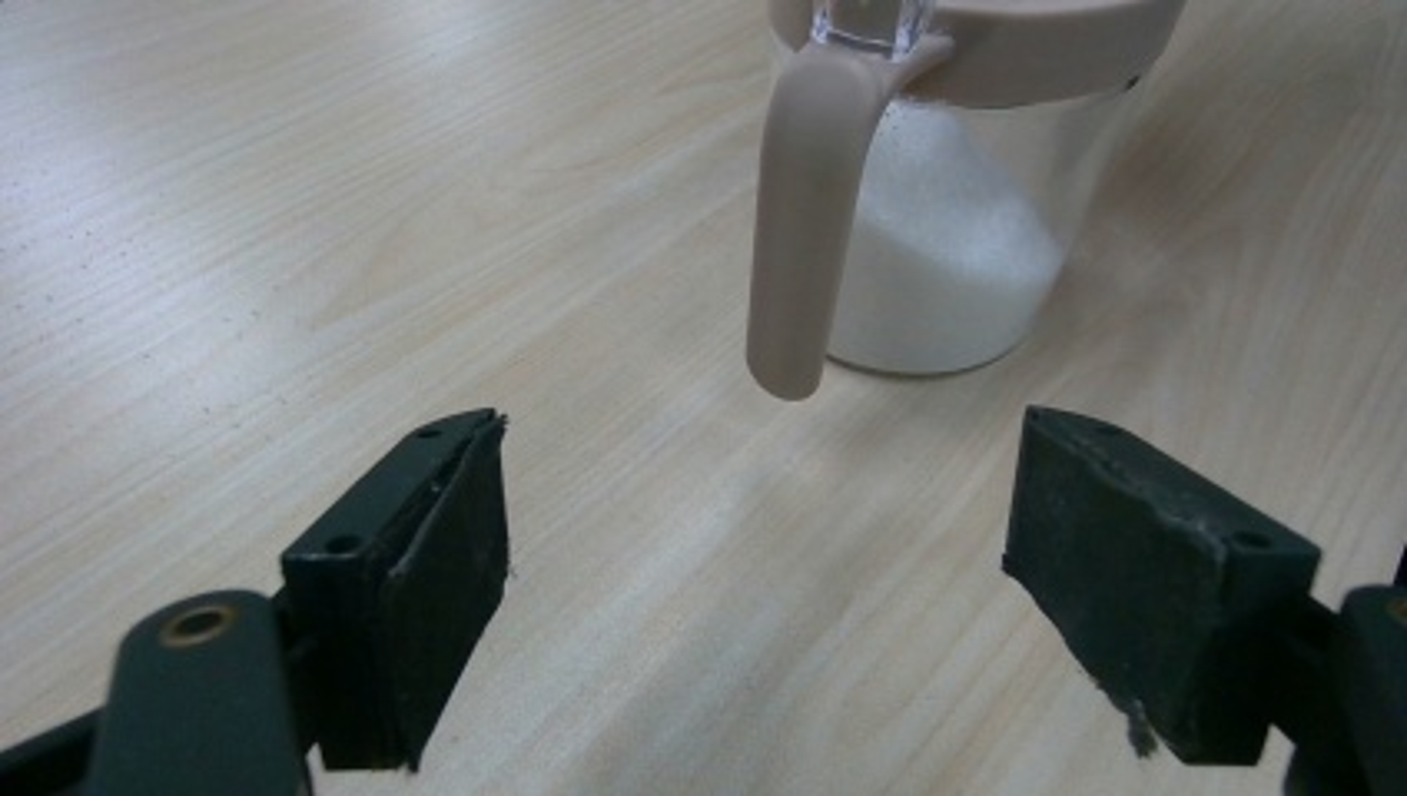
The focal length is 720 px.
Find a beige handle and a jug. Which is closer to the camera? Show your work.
Beige handle: pixel (837, 84), depth ≈ 11.2 cm
Jug: pixel (940, 137), depth ≈ 13.8 cm
Compare the depths: 11.2 < 13.8
Answer: beige handle
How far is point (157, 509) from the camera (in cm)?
16.9
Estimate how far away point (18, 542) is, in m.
0.164
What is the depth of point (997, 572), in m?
0.153
